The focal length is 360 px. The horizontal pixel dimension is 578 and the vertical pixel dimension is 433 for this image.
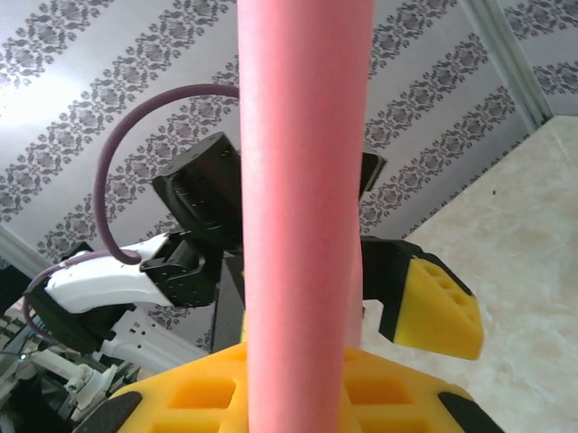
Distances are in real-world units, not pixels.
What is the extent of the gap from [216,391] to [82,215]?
2.496 ft

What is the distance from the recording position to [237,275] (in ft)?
0.557

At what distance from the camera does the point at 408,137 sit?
76.6cm

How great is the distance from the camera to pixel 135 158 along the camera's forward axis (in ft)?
2.302

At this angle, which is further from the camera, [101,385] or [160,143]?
[101,385]

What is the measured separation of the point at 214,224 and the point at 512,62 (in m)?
0.766

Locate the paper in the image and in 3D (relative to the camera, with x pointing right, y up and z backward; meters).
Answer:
(302,180), at (0.002, 0.005, -0.045)

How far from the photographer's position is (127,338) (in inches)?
18.66

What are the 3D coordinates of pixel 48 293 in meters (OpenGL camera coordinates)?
(-0.299, -0.091, -0.435)

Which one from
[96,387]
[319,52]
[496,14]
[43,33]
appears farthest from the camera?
[96,387]

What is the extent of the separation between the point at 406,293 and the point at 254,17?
0.627ft

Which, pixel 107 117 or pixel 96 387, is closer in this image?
pixel 107 117

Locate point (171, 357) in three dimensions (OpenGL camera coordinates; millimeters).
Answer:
(-165, -192, -492)

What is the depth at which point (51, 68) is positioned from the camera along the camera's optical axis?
0.632 meters

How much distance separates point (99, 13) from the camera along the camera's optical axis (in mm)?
620

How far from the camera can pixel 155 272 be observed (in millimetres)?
326

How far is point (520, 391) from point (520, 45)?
2.146 feet

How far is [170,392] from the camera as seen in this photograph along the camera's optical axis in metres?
0.064
